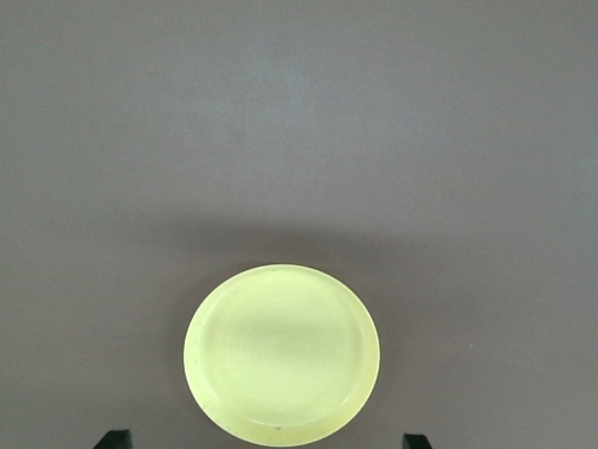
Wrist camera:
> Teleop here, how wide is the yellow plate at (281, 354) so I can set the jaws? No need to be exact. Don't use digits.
Nineteen centimetres.
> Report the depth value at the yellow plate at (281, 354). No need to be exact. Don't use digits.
Forty-five centimetres.
